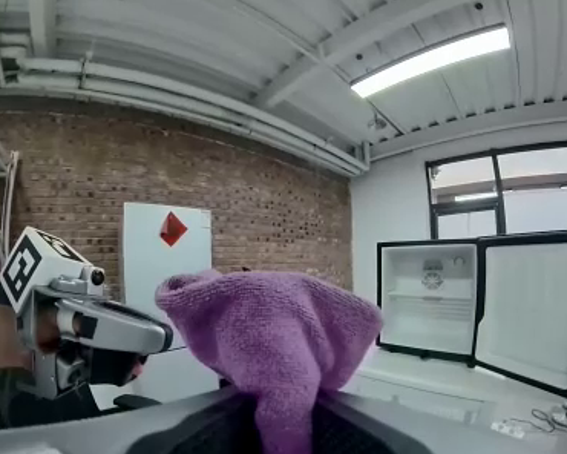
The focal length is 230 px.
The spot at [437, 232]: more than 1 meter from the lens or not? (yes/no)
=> yes
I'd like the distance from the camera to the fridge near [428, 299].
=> I'd estimate 0.90 meters.
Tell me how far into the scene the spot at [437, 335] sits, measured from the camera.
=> It's 0.84 meters away.
